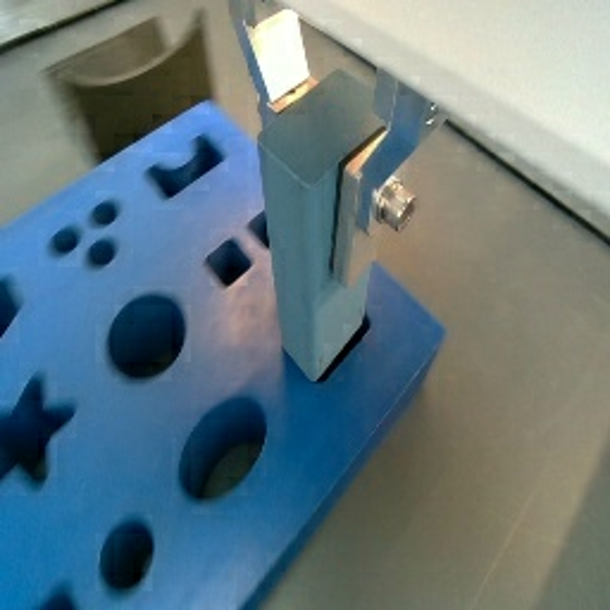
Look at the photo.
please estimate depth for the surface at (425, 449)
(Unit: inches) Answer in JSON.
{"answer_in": 8.9}

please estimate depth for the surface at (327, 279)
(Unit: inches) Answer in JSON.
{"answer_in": 5.8}

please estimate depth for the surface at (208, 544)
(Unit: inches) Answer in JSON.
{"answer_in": 6.2}

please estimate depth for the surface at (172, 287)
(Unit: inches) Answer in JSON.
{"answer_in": 8.5}

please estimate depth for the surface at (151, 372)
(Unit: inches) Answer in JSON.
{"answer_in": 9.4}

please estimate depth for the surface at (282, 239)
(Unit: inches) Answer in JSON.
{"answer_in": 5.4}

